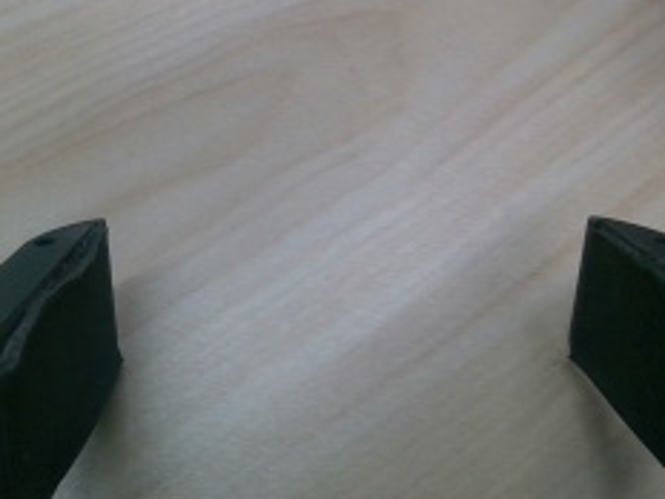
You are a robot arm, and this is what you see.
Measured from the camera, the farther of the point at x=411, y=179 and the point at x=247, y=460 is the point at x=411, y=179.
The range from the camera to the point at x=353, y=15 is 6 inches.
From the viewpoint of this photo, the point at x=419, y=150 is 5 inches away.
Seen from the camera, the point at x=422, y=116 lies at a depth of 5 inches.
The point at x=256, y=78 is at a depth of 5 inches.
